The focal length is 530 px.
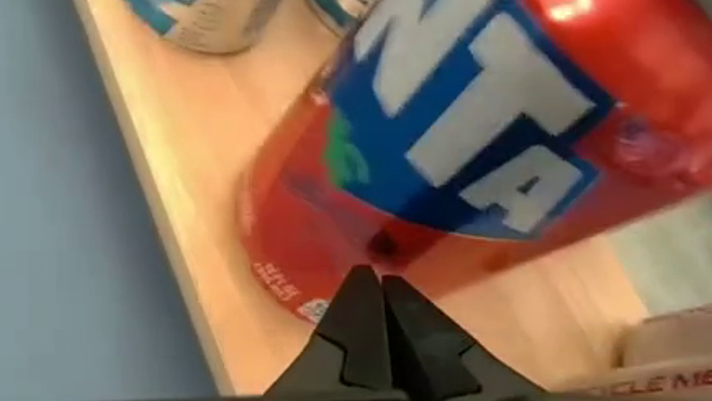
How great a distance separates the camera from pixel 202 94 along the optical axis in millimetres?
164

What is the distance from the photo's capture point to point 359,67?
0.11 m

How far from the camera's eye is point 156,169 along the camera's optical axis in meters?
0.15

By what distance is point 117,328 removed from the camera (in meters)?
0.17

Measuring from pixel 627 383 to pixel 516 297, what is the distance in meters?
0.05

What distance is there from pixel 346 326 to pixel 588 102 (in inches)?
1.93

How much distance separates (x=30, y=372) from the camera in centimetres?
14.9

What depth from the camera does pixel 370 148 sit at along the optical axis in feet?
0.35

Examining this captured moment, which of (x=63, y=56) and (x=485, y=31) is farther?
(x=63, y=56)

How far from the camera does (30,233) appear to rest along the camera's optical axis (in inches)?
6.47

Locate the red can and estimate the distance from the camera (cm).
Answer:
[527, 123], 8.6 cm

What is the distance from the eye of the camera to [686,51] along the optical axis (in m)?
0.08

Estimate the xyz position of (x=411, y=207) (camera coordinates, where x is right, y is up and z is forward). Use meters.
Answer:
(0.011, -0.001, 0.107)

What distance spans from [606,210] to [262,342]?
91 mm

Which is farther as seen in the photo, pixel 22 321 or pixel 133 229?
pixel 133 229

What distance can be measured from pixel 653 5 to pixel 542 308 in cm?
15.7

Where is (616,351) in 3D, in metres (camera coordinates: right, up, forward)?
(0.109, -0.064, 0.226)

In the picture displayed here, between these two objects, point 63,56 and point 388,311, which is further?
point 63,56
